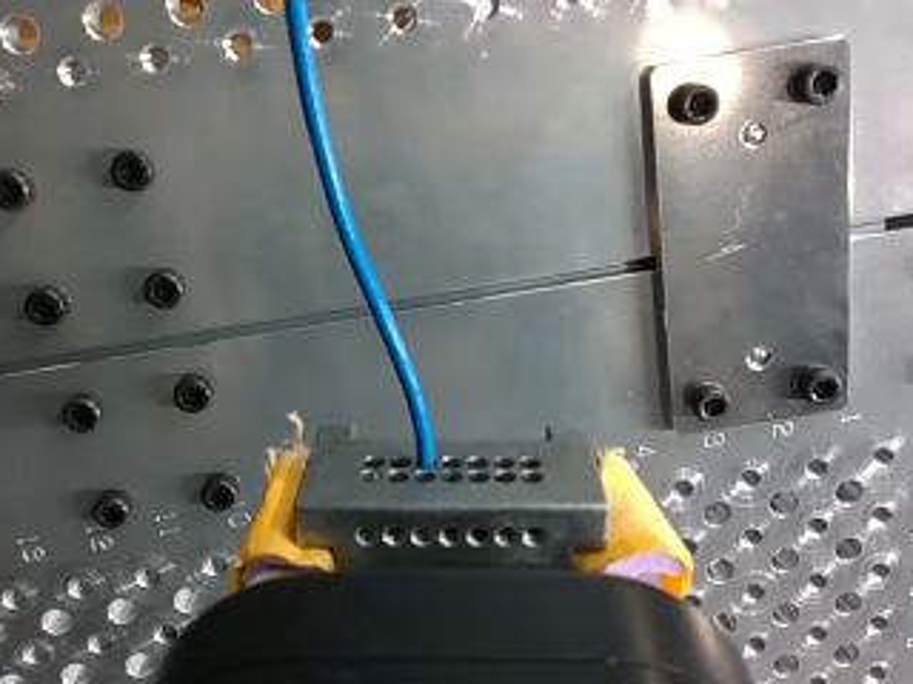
The true length of the small bolted plate at <751, 166>, not its pixel size, is 10 cm.
For the small bolted plate at <751, 166>, the width is 5 cm.
In camera coordinates, the small bolted plate at <751, 166> has a depth of 22 cm.
